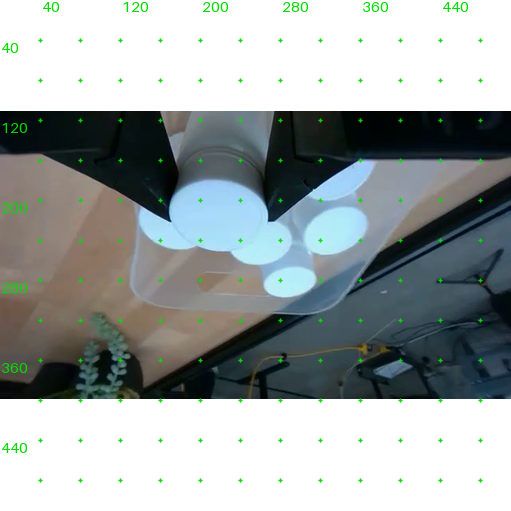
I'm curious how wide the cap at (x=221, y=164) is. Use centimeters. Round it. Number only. 3
